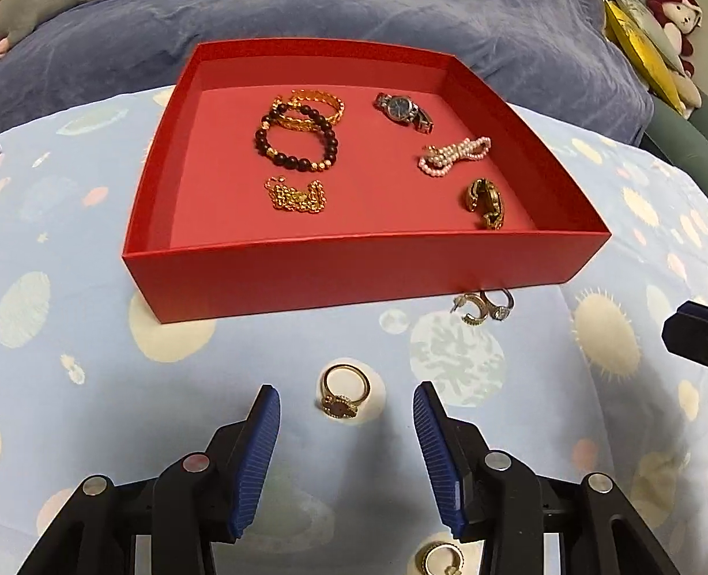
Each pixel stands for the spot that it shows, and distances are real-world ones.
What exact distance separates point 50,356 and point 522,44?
3.341 ft

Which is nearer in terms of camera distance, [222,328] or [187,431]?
[187,431]

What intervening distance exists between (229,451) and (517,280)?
0.555 ft

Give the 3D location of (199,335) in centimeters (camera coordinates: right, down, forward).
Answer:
(-6.9, 2.1, 14.9)

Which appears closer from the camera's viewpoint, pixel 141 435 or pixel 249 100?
pixel 141 435

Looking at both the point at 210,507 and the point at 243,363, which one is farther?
the point at 243,363

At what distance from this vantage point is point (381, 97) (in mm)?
276

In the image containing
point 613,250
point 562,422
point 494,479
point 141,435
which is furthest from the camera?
point 613,250

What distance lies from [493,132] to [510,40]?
2.271 feet

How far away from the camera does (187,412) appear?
0.129 metres

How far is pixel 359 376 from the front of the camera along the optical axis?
0.495ft

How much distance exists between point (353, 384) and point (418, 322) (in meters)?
0.046

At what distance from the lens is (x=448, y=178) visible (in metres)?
0.241

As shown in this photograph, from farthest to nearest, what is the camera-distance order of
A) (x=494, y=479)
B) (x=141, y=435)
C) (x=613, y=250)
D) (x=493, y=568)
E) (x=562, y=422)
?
(x=613, y=250) > (x=562, y=422) > (x=141, y=435) > (x=494, y=479) > (x=493, y=568)

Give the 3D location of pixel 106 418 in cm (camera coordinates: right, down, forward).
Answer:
(-10.6, 5.5, 11.9)

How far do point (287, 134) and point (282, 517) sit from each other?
237mm

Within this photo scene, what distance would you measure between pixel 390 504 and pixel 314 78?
0.328 m

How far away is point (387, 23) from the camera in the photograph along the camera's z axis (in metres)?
0.597

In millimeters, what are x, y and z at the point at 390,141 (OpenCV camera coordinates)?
(28, -111, 256)

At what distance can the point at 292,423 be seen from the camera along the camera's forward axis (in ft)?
0.444

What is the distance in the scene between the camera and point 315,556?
10.6 centimetres

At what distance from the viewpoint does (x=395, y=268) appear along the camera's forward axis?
0.152m

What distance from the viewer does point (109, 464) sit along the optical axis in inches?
4.28
